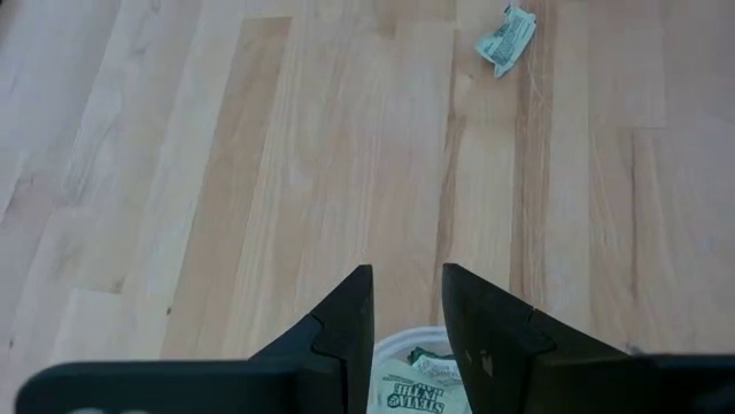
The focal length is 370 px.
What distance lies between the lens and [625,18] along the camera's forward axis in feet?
0.87

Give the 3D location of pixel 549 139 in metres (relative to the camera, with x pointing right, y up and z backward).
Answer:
(0.123, 0.049, -0.253)

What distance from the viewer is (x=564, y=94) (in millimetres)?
260

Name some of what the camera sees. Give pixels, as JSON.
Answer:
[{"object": "clear cup", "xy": [414, 346]}]

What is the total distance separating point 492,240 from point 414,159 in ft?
0.26

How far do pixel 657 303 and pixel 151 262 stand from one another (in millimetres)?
347

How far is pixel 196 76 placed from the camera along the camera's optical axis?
326 millimetres

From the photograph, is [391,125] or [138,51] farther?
[138,51]

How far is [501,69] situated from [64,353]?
1.285ft

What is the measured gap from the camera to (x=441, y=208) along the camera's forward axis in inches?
10.04

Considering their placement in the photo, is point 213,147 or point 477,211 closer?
point 477,211

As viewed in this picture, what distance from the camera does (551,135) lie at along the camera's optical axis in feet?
0.83

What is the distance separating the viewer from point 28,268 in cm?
30.8

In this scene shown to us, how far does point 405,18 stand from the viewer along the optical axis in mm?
300

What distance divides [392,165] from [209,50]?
204mm

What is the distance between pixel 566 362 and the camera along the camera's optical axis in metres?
0.05

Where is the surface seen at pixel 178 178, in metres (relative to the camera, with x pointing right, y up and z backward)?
(-0.157, 0.026, -0.302)

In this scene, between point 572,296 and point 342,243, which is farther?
point 342,243
